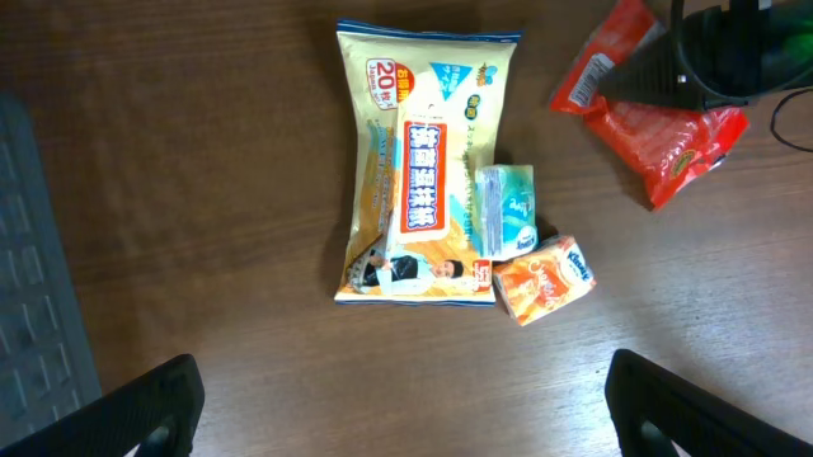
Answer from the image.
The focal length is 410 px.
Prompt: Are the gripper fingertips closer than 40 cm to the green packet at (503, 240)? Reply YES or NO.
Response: YES

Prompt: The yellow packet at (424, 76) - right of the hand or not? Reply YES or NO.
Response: YES

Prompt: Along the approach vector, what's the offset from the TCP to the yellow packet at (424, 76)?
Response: 24.0 cm

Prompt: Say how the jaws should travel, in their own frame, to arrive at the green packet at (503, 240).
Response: right 7.4 cm, then down 7.6 cm, then forward 21.1 cm

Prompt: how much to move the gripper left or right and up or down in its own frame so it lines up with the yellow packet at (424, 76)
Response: right 1.3 cm, then up 4.1 cm

